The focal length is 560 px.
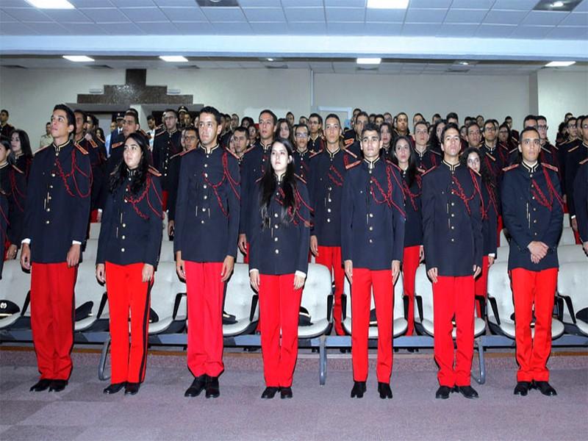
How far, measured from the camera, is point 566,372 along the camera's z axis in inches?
173

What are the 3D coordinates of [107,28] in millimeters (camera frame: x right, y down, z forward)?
(-2705, -2790, 8180)

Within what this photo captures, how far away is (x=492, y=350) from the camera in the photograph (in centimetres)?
464

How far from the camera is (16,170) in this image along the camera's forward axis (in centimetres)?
513

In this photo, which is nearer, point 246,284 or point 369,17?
point 246,284

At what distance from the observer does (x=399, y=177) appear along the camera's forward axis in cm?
408

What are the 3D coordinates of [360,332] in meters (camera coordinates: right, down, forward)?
(0.46, 0.78, 3.93)

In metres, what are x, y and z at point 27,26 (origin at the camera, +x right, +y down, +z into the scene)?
(-3.91, -2.85, 8.27)

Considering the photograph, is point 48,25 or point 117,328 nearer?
point 117,328

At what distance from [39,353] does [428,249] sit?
2.91m

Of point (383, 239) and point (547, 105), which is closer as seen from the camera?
point (383, 239)

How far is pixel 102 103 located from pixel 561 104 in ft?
37.1

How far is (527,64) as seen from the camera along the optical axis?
42.9 feet

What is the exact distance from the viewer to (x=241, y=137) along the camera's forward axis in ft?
21.6

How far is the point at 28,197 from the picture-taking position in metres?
4.17

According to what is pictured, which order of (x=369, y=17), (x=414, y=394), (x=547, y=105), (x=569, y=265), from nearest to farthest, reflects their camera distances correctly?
(x=414, y=394)
(x=569, y=265)
(x=369, y=17)
(x=547, y=105)

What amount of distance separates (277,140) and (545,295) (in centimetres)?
218

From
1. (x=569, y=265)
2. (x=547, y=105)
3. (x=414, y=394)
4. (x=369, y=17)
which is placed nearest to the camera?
(x=414, y=394)

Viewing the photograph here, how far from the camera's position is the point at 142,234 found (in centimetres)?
398

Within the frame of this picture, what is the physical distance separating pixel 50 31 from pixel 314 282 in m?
6.37

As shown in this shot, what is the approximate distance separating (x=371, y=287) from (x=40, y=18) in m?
6.51

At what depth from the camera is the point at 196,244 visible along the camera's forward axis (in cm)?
395

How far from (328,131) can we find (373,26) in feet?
10.7
